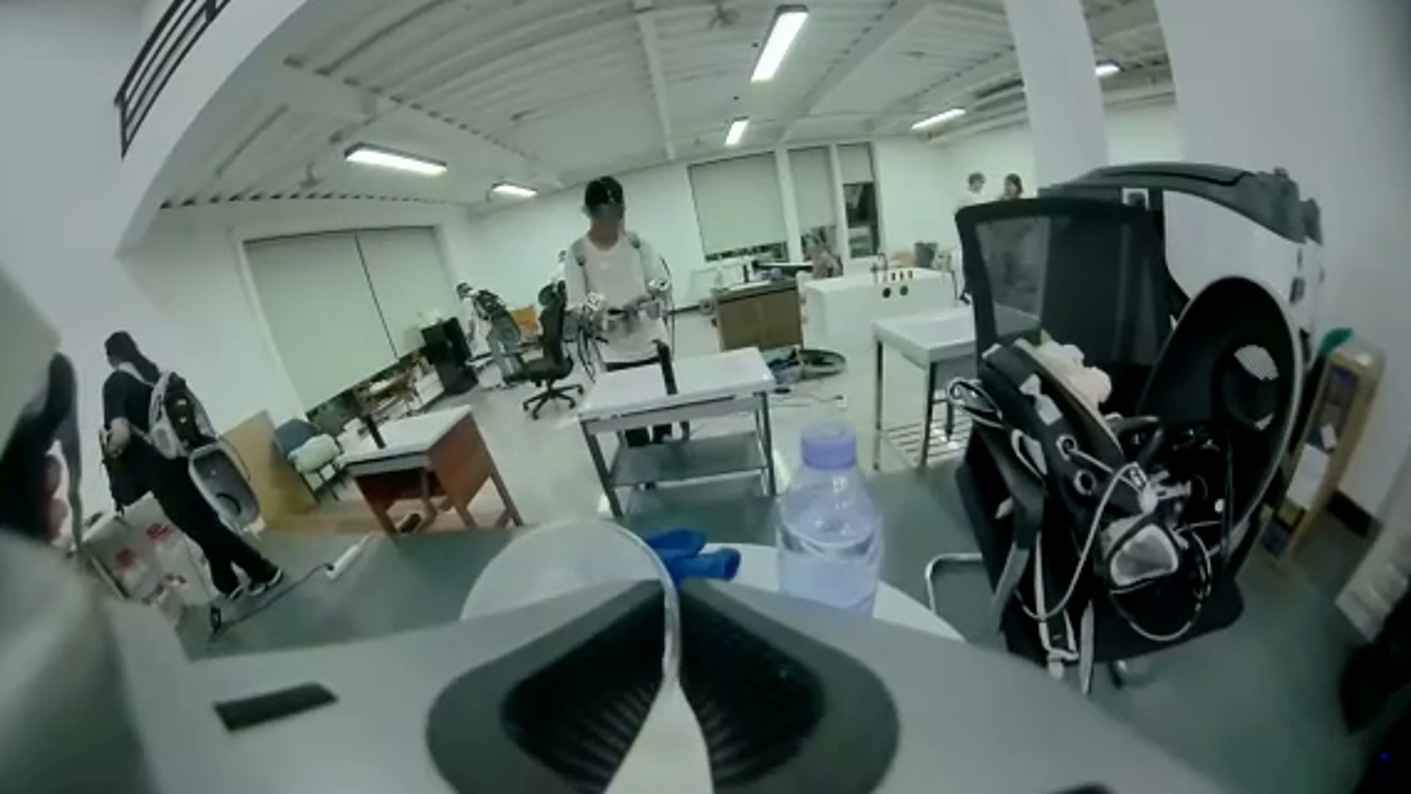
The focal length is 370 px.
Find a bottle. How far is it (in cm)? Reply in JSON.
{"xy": [831, 524], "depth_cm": 19.4}
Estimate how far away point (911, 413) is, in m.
2.095
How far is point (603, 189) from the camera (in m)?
1.404
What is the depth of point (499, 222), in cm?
506.5
